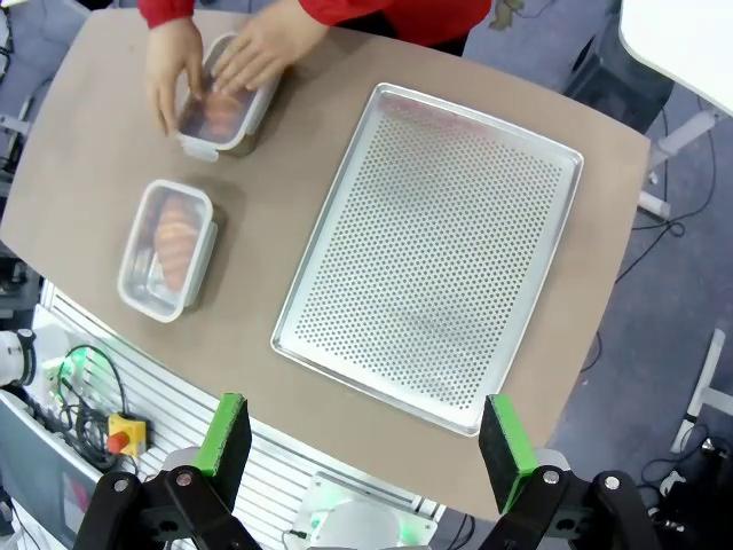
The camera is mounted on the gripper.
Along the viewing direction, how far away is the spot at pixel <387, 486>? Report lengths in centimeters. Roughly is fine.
Approximately 67 centimeters.

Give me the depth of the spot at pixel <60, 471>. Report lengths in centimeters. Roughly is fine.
Approximately 74 centimeters.

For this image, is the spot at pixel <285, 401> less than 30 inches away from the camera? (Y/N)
Y.

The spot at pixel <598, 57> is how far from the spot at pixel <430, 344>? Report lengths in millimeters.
Approximately 1010 millimeters.

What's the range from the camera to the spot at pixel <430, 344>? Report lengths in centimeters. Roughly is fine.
Approximately 53 centimeters.

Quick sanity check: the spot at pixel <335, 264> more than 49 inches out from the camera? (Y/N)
N.

